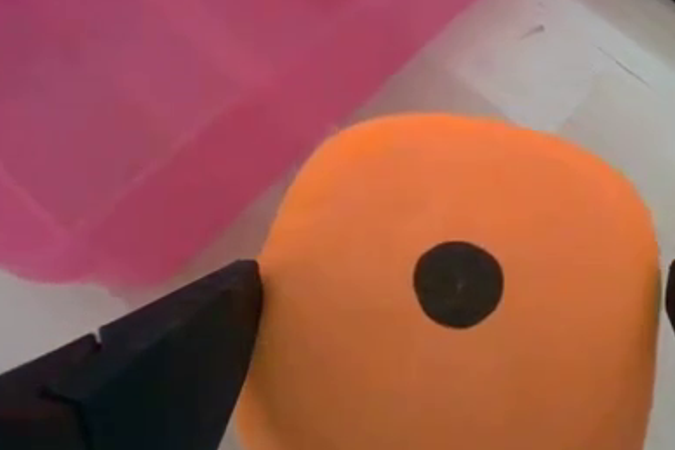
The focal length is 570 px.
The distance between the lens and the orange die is 4.4 in.
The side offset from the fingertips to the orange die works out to 0.1 in to the left.
